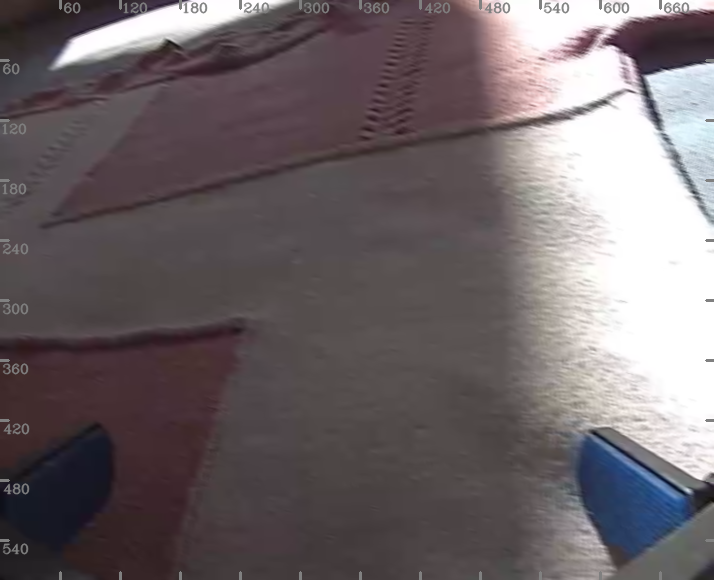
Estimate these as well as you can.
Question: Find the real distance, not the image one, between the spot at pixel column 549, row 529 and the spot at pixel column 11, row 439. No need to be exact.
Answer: around 164 millimeters

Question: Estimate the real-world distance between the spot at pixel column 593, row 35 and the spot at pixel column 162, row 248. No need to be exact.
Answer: around 231 millimeters

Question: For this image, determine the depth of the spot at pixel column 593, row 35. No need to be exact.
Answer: around 335 millimeters

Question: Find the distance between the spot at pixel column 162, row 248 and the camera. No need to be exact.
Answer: around 286 millimeters

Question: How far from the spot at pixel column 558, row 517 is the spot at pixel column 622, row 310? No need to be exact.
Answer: around 68 millimeters

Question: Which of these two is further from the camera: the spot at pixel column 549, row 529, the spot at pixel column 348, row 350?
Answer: the spot at pixel column 348, row 350

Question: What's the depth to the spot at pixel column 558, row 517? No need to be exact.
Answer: around 145 millimeters

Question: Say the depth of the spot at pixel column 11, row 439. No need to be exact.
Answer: around 209 millimeters

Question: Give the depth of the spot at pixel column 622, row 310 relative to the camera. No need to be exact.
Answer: around 189 millimeters

